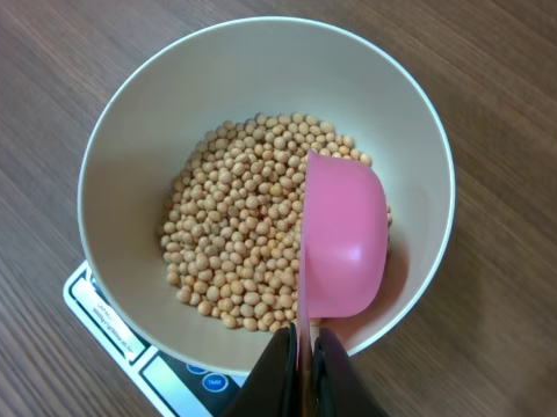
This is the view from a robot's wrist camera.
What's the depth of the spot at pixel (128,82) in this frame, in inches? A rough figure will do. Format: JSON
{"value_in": 7}
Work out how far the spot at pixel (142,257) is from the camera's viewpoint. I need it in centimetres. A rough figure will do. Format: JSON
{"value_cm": 20}
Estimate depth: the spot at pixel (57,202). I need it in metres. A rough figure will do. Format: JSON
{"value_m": 0.29}
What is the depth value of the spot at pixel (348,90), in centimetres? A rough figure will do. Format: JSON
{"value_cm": 21}
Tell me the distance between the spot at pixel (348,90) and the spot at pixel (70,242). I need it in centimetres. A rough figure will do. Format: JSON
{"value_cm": 22}
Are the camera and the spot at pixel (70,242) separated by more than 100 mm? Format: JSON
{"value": true}
